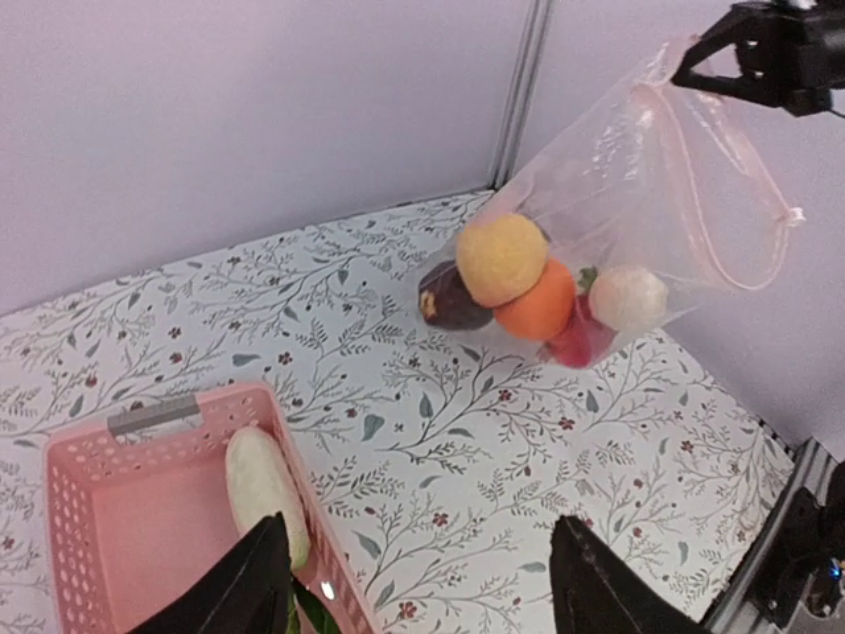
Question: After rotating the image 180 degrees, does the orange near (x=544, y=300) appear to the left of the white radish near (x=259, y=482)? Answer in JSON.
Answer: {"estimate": "yes"}

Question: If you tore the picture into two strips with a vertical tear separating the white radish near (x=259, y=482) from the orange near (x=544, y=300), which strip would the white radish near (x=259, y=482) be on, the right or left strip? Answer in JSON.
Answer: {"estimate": "left"}

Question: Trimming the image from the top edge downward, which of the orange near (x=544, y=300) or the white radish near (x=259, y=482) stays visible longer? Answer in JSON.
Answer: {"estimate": "the white radish"}

